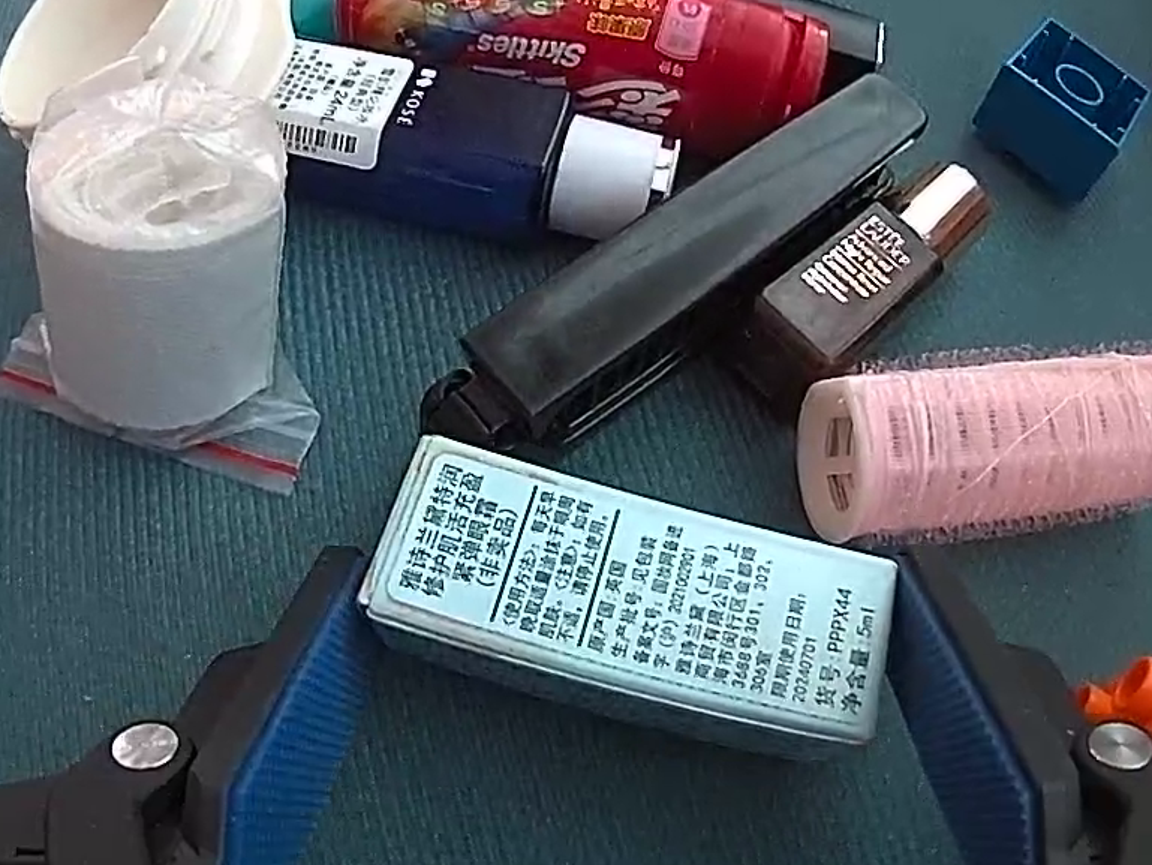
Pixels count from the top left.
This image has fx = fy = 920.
For my lab report, what is the width of the brown bottle at (817, 320)?
1) 0.147 meters
2) 0.017 meters
3) 0.071 meters
4) 0.034 meters
2) 0.017 meters
The brown bottle at (817, 320) vs the blue box at (1058, 110), which is nearer the lens?
1) the brown bottle
2) the blue box
1) the brown bottle
How much is the distance from the brown bottle at (817, 320) to the blue box at (1058, 110)?
1) 0.141 meters
2) 0.085 meters
3) 0.051 meters
4) 0.235 meters
2) 0.085 meters
